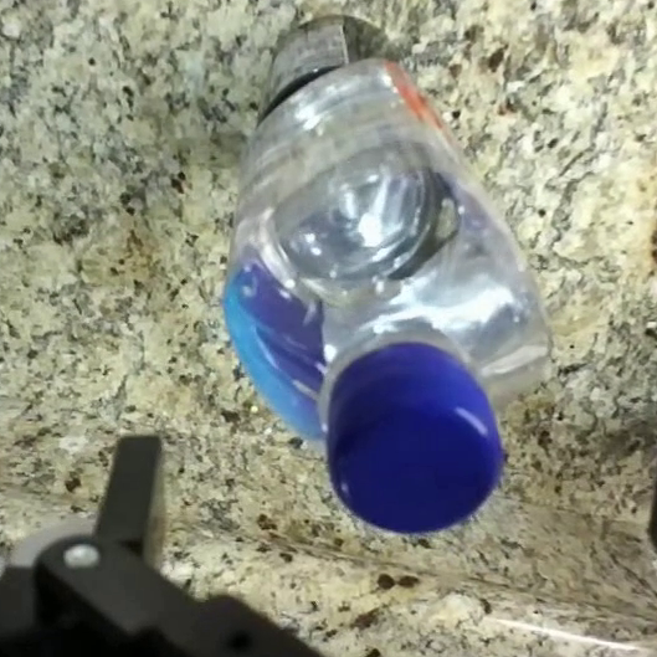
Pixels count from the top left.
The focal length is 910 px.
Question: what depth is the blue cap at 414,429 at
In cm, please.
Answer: 14.9cm

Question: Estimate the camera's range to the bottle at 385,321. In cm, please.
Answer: 18.0cm

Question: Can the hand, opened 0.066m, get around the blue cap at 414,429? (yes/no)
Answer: yes

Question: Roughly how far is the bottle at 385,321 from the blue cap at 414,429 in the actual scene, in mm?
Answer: 37mm

